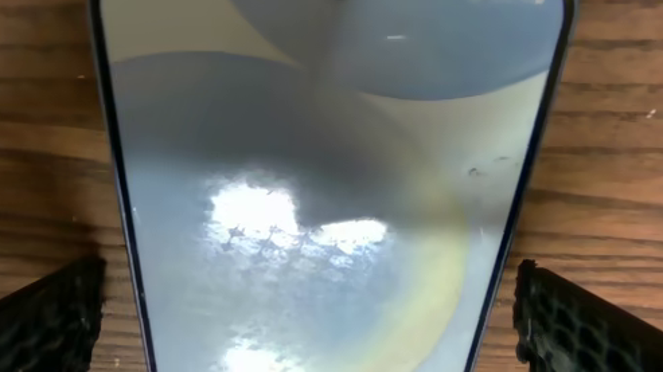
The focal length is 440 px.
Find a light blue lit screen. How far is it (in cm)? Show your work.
Position in the image: (331, 159)
Opposite edges: (113, 157), (534, 157)
Size in the image = 534 - 113 = 421 px
Actual size ~ 8.3 cm
Distance from the camera = focal length * actual size / size in the image = 440 * 8.3 / 421 = 8.7 cm
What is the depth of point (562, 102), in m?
0.085
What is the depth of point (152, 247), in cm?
9.1
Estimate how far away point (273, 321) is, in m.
0.101
